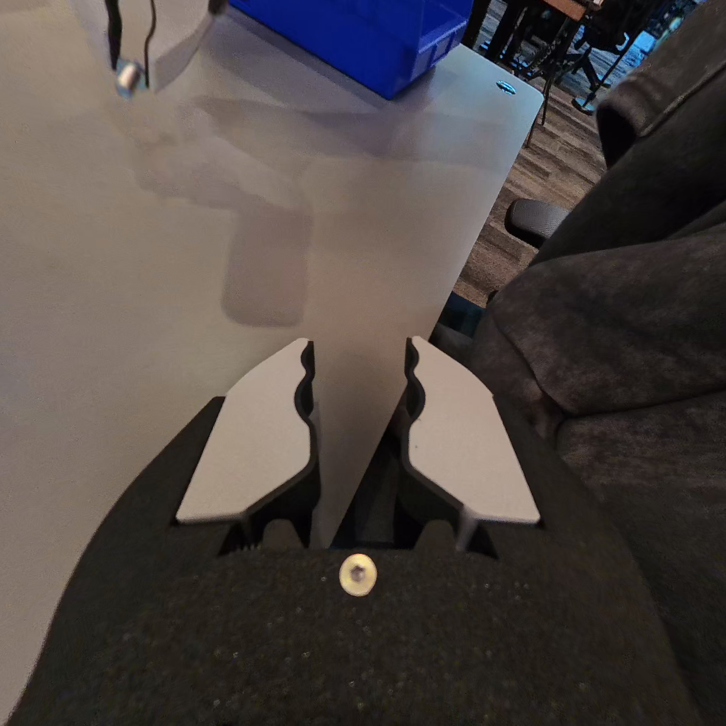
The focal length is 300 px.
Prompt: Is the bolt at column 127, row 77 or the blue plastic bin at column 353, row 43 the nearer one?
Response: bolt

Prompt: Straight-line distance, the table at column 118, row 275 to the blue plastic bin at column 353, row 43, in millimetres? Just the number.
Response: 362

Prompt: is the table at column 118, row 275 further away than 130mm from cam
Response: Yes.

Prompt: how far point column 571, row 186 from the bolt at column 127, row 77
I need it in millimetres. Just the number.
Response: 2687

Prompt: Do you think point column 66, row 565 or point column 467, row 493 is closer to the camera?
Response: point column 467, row 493

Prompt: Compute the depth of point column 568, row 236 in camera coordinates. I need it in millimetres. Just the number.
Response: 229

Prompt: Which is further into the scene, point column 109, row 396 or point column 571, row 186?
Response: point column 571, row 186

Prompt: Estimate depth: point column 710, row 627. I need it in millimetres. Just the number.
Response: 110

